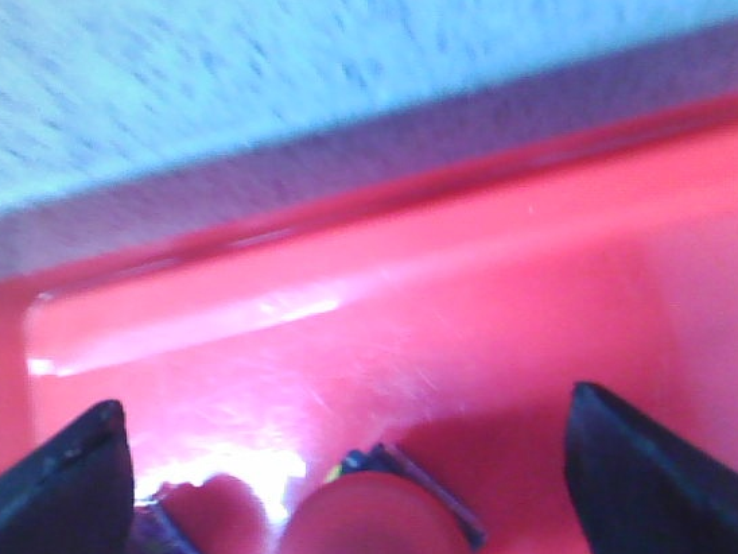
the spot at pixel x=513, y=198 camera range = 204 mm.
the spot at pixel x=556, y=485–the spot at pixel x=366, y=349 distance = 66 mm.
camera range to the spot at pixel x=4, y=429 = 211 mm.
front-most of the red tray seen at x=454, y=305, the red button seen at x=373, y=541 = The red button.
